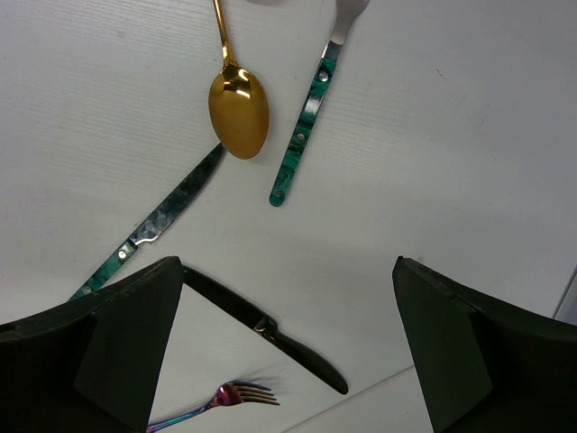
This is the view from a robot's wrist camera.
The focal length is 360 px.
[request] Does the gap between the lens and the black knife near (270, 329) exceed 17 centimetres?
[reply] yes
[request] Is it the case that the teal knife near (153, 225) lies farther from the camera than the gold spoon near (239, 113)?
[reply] yes
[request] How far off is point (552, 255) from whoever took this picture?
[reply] 31 centimetres
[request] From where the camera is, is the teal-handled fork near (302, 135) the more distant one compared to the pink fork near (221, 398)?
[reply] no
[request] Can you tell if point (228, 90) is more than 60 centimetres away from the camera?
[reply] no
